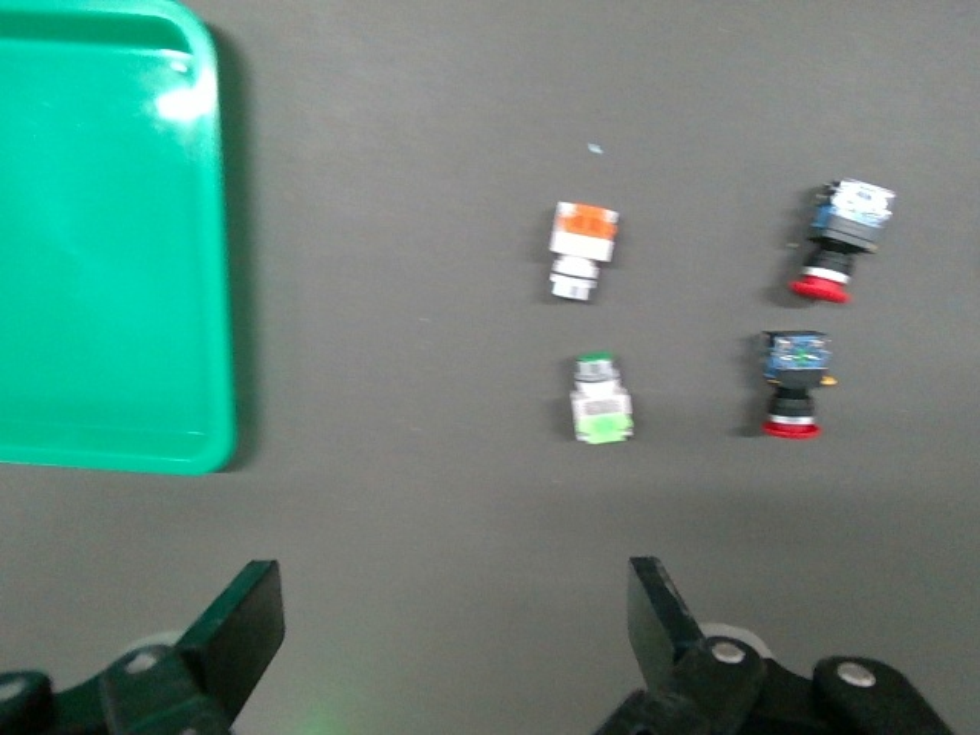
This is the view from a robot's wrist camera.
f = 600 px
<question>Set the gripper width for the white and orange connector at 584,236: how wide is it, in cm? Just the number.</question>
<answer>4.2</answer>
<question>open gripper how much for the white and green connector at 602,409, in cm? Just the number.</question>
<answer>4.1</answer>
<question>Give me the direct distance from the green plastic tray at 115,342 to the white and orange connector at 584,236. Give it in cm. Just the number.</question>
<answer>36.7</answer>
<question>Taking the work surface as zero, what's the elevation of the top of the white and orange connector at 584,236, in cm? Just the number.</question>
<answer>2.8</answer>
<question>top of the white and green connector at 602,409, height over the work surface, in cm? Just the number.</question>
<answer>2.9</answer>
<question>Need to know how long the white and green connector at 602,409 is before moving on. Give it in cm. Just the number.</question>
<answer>6.6</answer>
